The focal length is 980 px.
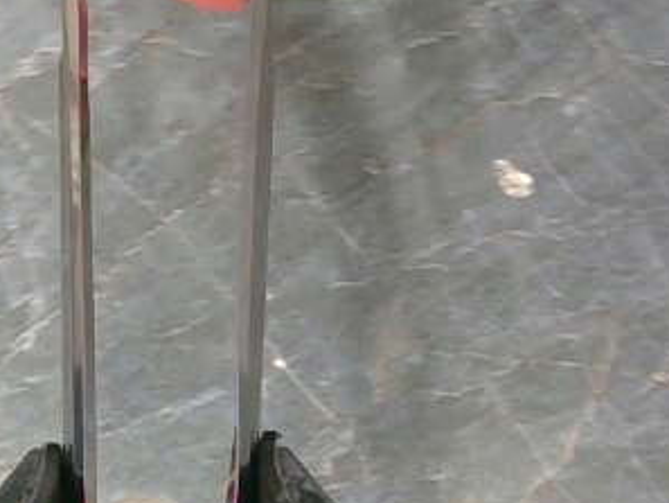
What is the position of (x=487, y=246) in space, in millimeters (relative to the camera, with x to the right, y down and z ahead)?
(35, 0, 244)

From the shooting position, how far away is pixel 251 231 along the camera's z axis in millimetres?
245

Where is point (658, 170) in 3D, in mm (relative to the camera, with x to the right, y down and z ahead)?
(74, -18, 245)

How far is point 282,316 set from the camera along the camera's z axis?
244 mm

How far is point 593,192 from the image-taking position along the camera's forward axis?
24.5 cm

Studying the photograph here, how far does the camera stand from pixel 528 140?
24.7 centimetres

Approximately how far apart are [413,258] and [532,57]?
0.182ft

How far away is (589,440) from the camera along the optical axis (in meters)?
0.24

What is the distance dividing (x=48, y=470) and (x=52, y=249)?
13.5 cm

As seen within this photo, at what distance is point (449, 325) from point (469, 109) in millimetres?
53

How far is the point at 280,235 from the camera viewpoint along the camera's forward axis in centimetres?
24.7

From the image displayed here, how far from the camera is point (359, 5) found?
0.834ft

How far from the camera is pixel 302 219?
0.25 m

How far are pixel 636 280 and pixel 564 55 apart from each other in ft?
0.18

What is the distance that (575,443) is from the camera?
9.29 inches

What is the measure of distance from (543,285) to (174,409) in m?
0.09

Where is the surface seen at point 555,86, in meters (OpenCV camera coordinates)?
(0.051, -0.038, 0.249)

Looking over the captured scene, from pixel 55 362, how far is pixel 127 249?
3.5cm
